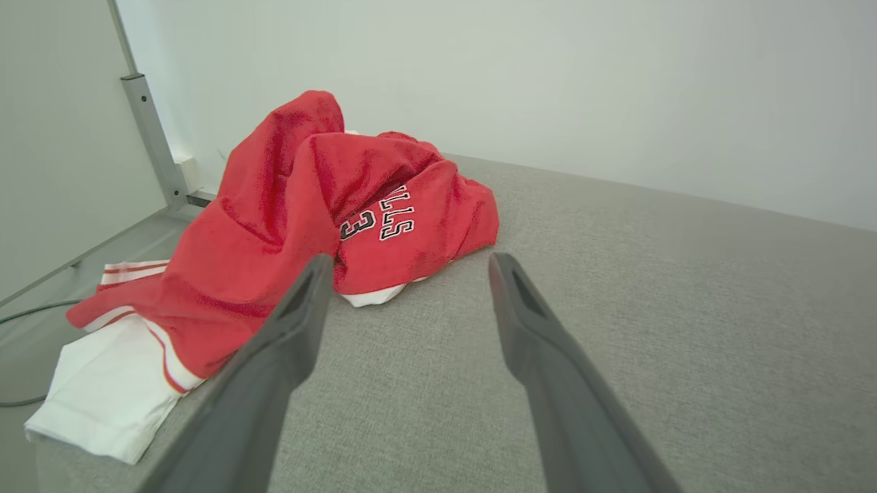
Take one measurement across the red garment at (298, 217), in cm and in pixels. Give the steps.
Real span ≈ 32.8 cm
Opposite edges: (81, 327), (436, 149)
Apparent span = sqrt((436 - 81)^2 + (327 - 149)^2) = 397 px
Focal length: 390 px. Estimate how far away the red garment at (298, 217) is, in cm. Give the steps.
Depth = focal length * real span / apparent span = 390 * 32.8 / 397 = 32.2 cm
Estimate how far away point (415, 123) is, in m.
0.72
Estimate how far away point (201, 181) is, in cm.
102.8
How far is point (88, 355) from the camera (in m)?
0.27
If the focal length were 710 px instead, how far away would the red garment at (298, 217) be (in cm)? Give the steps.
Depth = focal length * real span / apparent span = 710 * 32.8 / 397 = 58.7 cm
